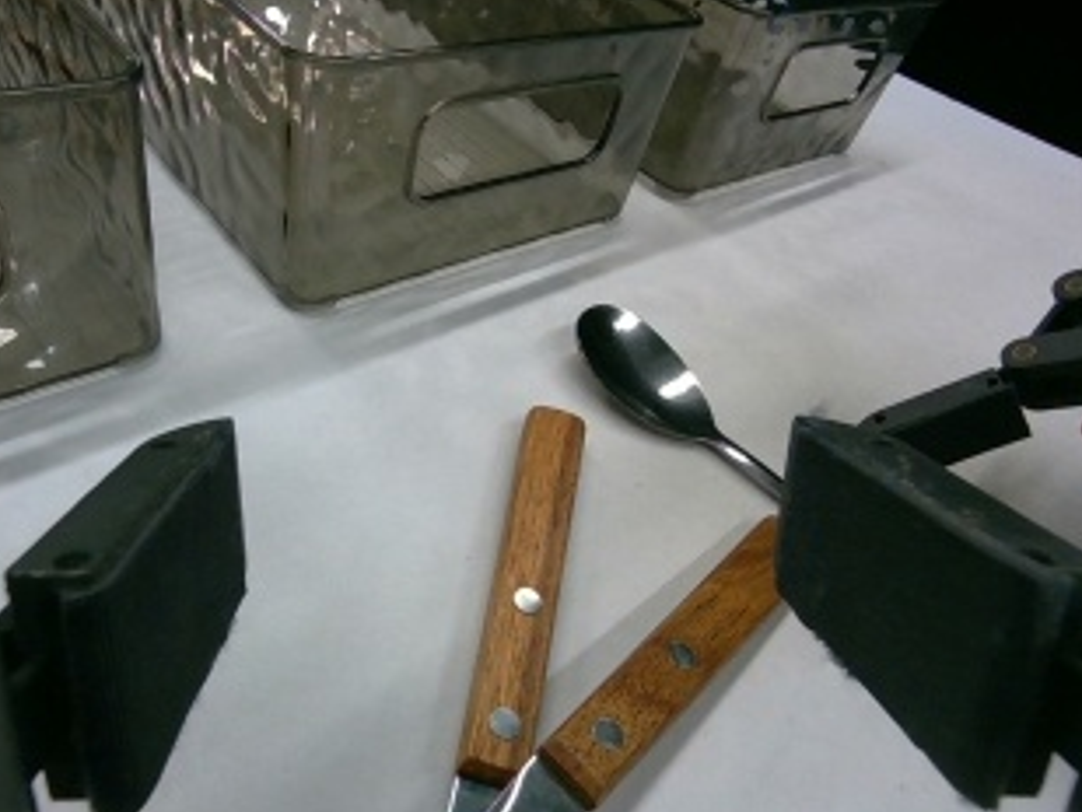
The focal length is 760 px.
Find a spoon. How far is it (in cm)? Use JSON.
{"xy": [646, 376], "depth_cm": 22.3}
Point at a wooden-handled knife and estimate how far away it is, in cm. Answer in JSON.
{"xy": [498, 719], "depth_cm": 14.3}
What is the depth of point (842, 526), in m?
0.085
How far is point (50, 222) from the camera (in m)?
0.161
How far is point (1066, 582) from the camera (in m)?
0.061
